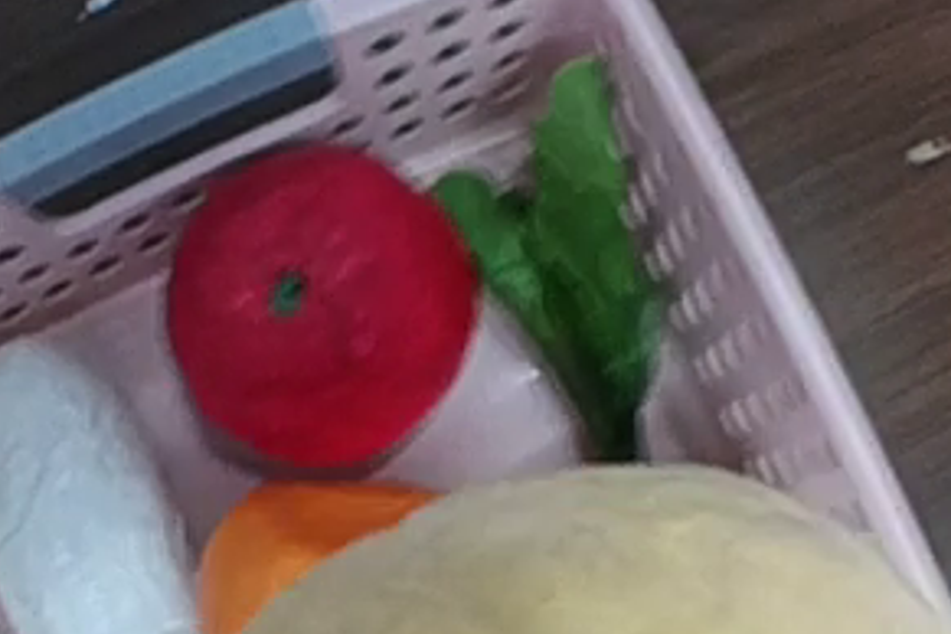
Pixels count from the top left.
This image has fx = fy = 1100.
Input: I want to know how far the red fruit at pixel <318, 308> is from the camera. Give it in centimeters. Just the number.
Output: 22.6
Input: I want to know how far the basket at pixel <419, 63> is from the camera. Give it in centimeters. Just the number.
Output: 25.1
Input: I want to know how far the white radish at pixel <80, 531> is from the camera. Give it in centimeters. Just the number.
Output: 23.2
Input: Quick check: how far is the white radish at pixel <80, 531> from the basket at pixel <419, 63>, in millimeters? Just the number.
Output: 135
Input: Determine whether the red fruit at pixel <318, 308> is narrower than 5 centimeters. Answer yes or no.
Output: No
